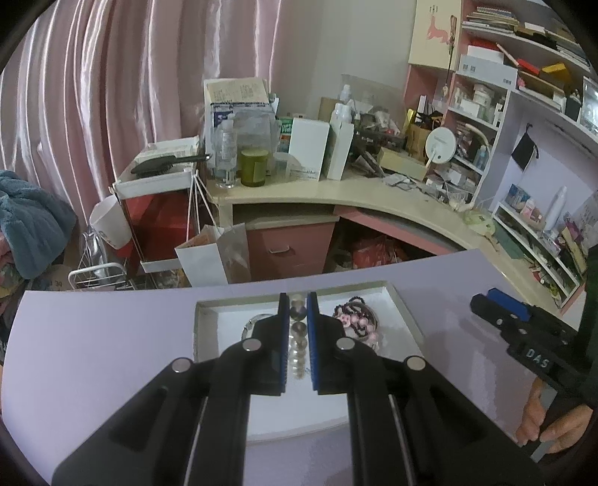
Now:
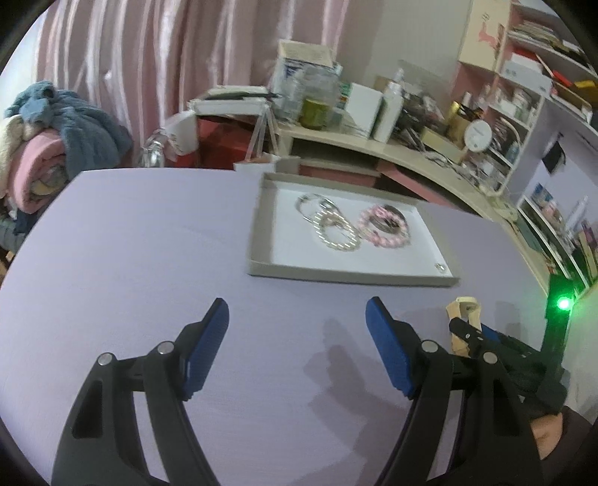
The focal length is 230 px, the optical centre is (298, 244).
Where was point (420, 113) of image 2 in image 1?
[374, 132]
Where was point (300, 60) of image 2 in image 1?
[230, 102]
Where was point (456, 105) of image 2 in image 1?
[411, 112]
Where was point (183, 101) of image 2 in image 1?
[115, 168]
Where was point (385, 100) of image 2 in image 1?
[333, 129]
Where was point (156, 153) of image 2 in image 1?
[96, 239]
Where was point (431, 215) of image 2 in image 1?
[404, 284]
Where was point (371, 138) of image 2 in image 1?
[323, 178]
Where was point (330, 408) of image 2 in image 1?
out of view
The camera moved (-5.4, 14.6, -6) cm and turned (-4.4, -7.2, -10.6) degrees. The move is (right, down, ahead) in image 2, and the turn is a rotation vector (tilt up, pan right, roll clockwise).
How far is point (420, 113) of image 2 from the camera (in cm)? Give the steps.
In image 1: (374, 132)
Lens distortion: too large to triangulate
Estimated depth ≈ 83.0 cm
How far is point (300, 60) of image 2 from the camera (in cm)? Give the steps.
In image 1: (230, 102)
Lens distortion: too large to triangulate
Estimated depth ≈ 59.7 cm
